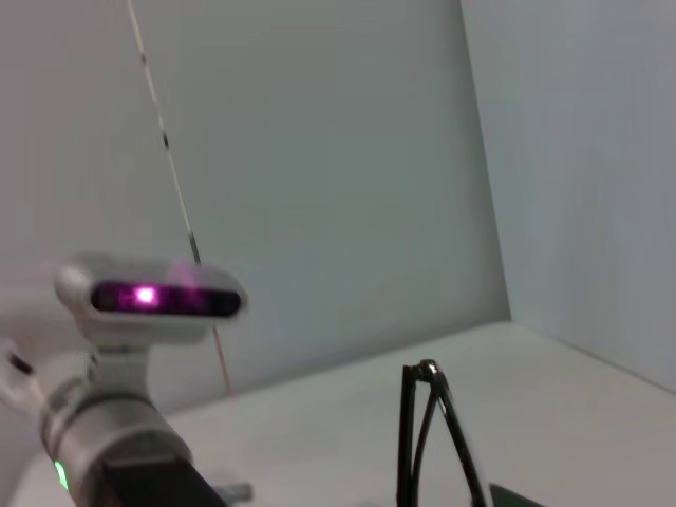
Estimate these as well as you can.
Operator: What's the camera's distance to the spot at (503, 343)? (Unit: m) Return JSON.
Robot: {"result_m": 0.756}
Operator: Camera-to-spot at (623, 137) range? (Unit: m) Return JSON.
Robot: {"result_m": 0.534}
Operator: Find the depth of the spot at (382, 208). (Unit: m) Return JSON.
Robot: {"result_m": 0.735}
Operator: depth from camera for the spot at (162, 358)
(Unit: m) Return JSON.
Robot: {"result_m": 0.700}
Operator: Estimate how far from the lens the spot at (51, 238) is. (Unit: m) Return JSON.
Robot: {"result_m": 0.635}
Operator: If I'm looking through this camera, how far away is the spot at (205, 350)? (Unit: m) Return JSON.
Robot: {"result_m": 0.708}
